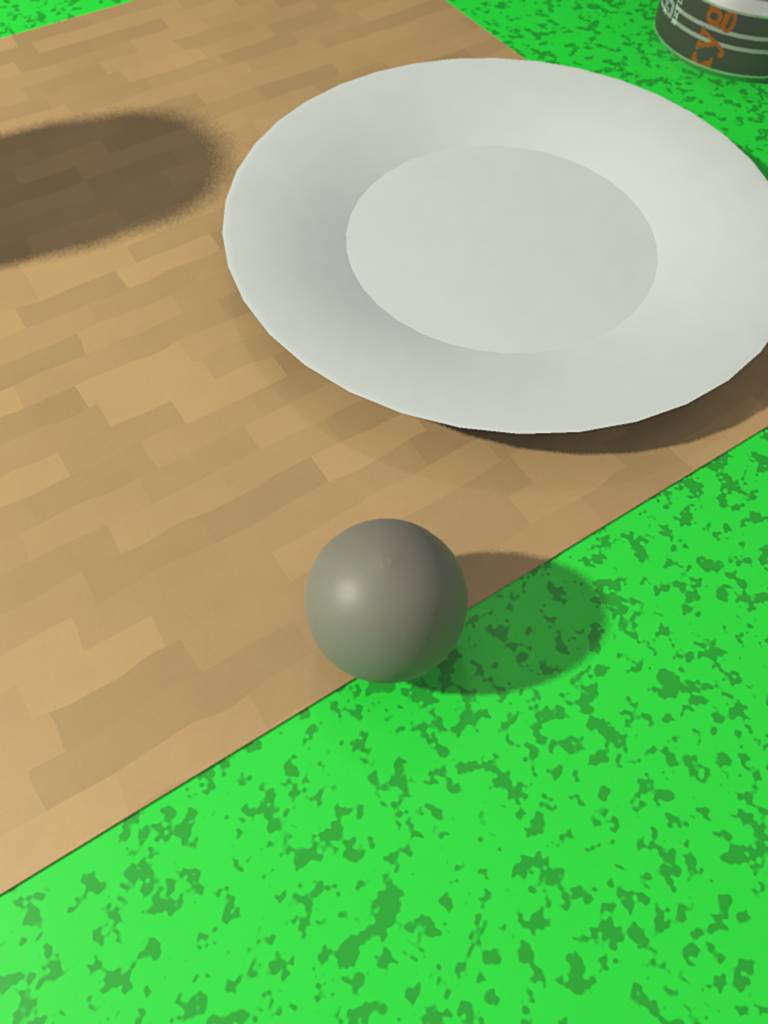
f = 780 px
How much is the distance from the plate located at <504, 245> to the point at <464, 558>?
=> 13.9 cm
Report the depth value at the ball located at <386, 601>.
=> 18.3 cm
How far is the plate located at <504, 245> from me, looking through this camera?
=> 30.5 cm
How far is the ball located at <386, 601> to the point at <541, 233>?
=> 19.1 cm
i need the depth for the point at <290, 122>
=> 32.5 cm
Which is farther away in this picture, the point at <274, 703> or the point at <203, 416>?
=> the point at <203, 416>
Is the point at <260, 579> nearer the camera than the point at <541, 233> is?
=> yep
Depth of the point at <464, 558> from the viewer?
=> 23.6 cm
